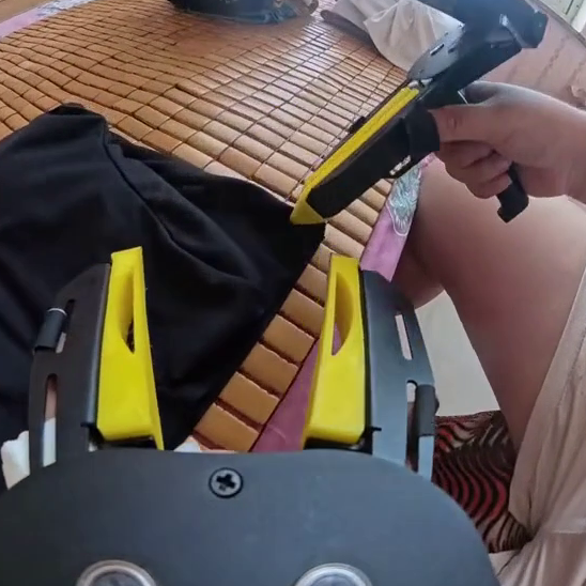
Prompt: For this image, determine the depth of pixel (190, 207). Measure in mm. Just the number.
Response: 213

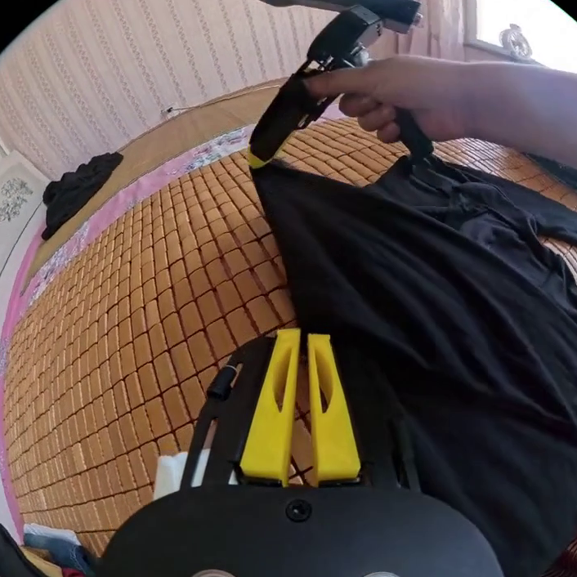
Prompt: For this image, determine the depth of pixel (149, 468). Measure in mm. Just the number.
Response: 152

